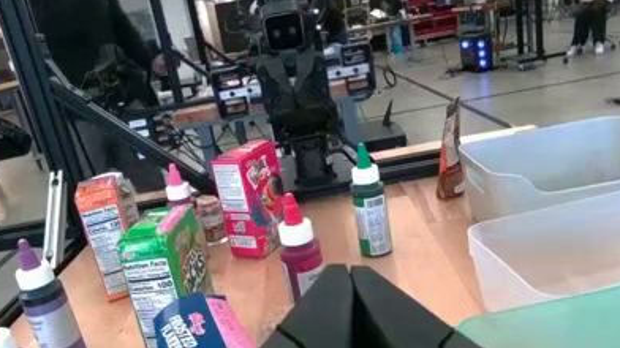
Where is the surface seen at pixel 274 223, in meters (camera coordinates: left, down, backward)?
(0.042, 0.059, -0.606)

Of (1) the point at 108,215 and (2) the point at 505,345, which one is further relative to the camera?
(1) the point at 108,215

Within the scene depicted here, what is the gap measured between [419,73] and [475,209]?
4.35 meters

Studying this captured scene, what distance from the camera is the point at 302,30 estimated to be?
1.916 ft

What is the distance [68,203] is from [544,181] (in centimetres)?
64.7

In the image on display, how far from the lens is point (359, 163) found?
533mm

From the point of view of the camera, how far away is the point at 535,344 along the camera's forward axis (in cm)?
30.9

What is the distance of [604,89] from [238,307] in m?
4.09

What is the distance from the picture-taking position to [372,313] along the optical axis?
8.2cm

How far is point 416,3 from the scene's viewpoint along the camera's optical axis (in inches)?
189.91

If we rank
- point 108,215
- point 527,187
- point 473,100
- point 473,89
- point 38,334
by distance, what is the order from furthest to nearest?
point 473,89 → point 473,100 → point 108,215 → point 527,187 → point 38,334

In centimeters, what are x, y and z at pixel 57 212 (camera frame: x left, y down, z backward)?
(35.4, 5.5, -71.4)

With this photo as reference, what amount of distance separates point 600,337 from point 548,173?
330 mm

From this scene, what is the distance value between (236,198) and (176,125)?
4.902 ft

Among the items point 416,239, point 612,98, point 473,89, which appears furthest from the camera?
point 473,89

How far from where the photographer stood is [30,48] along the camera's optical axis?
0.71m

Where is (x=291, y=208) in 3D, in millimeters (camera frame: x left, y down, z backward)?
(15, 28, -413)

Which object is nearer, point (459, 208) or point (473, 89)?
point (459, 208)

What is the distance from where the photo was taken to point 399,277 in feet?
1.63

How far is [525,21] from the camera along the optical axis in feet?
16.46

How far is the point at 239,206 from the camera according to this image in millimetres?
573

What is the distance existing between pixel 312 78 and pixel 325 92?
0.087 ft
